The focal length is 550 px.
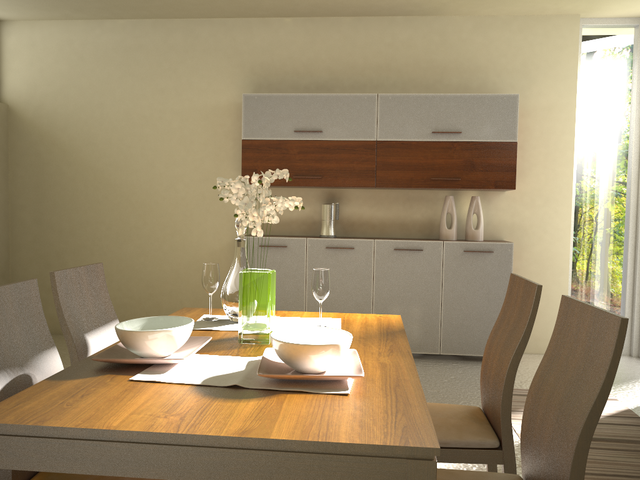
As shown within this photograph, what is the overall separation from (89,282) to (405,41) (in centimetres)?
376

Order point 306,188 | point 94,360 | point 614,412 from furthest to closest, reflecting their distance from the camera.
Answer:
point 306,188, point 614,412, point 94,360

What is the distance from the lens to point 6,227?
5320mm

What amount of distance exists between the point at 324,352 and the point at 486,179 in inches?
139

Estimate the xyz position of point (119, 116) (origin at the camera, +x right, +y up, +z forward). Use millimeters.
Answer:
(-1883, 1160, 5210)

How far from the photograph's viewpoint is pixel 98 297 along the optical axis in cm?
224

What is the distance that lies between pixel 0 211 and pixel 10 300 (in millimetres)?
4187

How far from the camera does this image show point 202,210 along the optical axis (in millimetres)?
5186

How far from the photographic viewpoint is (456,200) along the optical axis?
4.98 meters

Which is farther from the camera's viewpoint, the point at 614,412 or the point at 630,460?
the point at 614,412

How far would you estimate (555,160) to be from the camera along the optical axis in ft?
16.0

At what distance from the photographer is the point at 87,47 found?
5206mm

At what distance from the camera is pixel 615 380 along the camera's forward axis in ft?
13.9

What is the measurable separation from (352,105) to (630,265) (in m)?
2.87

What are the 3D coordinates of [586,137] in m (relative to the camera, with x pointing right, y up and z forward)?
(2.39, 0.92, 4.96)

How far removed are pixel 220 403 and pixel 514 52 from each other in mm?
4530

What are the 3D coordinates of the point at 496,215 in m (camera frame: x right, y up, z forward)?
(1.58, 0.22, 4.95)

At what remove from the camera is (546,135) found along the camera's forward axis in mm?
4880

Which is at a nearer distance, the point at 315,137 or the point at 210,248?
the point at 315,137

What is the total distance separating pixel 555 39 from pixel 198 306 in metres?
4.01

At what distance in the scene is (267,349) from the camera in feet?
5.53

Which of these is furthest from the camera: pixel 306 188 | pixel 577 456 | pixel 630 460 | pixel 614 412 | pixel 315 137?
pixel 306 188

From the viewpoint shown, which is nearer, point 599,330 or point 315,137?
point 599,330
